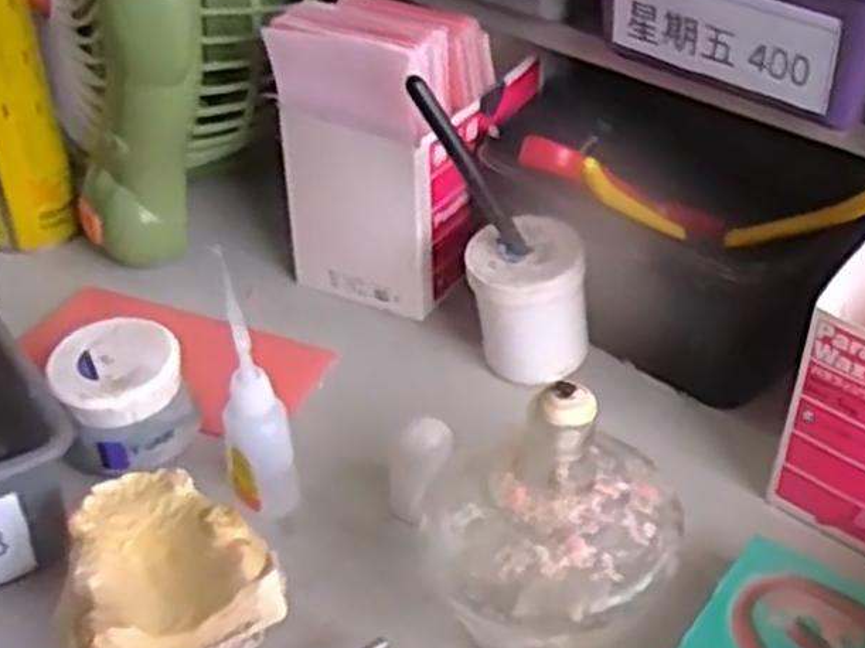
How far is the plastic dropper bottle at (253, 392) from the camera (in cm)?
40.9
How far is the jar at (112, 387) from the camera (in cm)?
43.6
